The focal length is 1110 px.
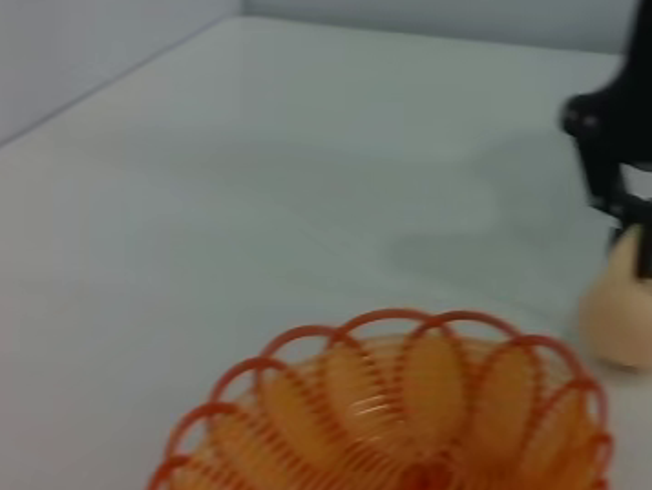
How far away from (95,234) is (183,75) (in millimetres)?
276

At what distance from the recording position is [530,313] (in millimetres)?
529

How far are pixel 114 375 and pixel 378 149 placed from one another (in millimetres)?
298

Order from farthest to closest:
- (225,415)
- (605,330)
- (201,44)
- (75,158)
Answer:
(201,44) → (75,158) → (605,330) → (225,415)

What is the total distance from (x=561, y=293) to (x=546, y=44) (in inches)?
17.60

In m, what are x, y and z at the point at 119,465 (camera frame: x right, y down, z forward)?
(-0.077, 0.083, 0.423)

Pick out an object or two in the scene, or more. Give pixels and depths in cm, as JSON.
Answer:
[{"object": "pastry", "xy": [640, 328], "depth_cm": 46.4}]

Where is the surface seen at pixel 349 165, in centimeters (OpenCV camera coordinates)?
(1.5, -5.0, 69.4)

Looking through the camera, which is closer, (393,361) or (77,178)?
(393,361)

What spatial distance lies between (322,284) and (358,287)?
0.02m

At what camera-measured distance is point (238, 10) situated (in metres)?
1.01

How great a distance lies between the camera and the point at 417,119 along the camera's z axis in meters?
0.77

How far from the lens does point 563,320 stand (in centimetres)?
52.2

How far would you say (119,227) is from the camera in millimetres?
608

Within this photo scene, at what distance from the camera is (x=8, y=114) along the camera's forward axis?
2.336 ft

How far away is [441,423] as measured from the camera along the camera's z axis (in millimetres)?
411

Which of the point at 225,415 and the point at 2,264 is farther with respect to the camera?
the point at 2,264

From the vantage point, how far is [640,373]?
0.48 metres
